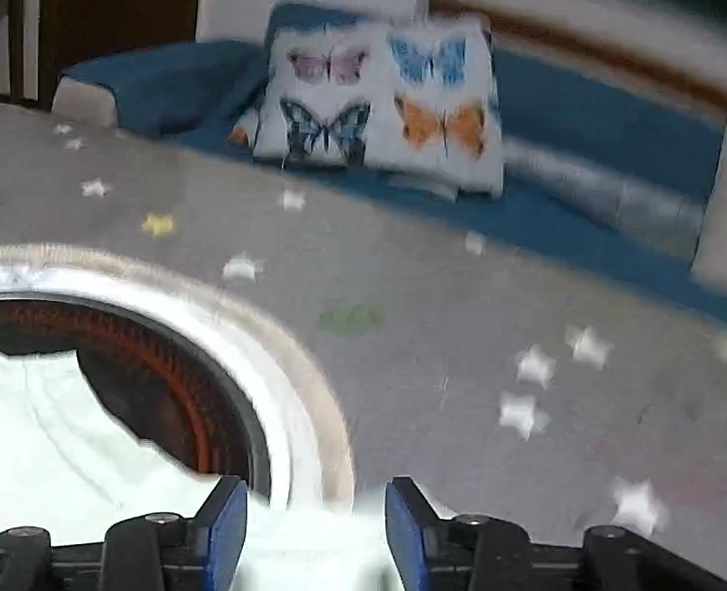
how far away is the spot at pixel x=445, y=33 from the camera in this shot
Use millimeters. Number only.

1558

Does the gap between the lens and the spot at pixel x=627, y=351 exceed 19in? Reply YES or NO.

NO

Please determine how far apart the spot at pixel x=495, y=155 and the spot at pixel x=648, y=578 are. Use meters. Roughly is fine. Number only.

1.54

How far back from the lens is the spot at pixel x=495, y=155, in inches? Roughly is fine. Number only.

60

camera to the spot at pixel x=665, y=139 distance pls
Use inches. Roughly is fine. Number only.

60

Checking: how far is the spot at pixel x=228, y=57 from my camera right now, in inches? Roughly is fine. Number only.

66

